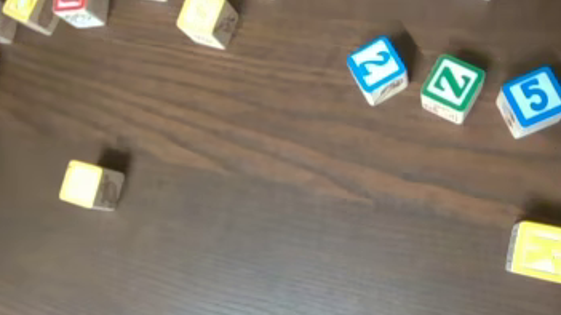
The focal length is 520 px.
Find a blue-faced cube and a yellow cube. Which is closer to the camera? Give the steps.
Blue-faced cube: at (376, 61), depth ≈ 33.5 cm
Yellow cube: at (542, 243), depth ≈ 29.5 cm
Depths: 29.5 < 33.5
Answer: yellow cube
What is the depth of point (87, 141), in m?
0.422
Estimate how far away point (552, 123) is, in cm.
32.4
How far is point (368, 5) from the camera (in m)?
0.376
